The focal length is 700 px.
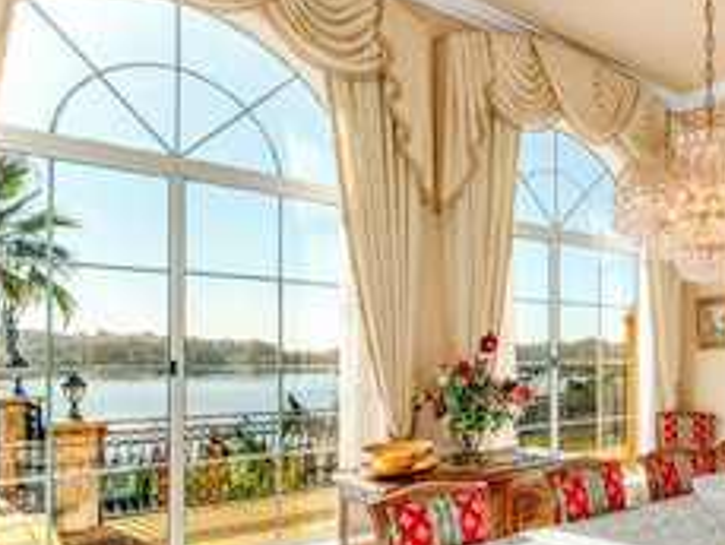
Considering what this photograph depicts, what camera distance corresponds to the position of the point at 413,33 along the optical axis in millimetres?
3822

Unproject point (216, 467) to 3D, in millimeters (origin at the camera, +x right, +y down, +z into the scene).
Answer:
(-575, 911, 3525)

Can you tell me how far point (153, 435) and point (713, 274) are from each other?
8.13 feet

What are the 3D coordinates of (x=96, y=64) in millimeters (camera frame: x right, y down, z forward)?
(-947, -808, 3546)

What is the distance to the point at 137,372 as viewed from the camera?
3428 mm

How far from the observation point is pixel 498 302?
12.7ft

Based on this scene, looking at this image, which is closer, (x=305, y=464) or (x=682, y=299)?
(x=305, y=464)

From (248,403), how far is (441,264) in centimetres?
118

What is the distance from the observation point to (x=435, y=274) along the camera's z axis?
390 cm

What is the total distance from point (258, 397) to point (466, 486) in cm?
146

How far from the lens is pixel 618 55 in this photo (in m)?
4.56

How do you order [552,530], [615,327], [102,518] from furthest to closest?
[615,327] > [102,518] > [552,530]

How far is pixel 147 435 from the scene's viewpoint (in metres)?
3.44

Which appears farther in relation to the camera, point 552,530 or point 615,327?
point 615,327

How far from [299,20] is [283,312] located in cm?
132

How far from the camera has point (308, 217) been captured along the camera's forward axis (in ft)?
12.6

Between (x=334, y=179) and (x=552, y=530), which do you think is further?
(x=334, y=179)

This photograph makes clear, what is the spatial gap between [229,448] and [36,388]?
0.75 m

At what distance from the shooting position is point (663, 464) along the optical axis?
2.72 m

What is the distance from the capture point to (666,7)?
386 cm

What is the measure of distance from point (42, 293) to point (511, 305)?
220 cm

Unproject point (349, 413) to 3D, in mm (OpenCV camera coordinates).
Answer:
(-5, 720, 3669)

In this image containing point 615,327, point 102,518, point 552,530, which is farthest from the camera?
point 615,327
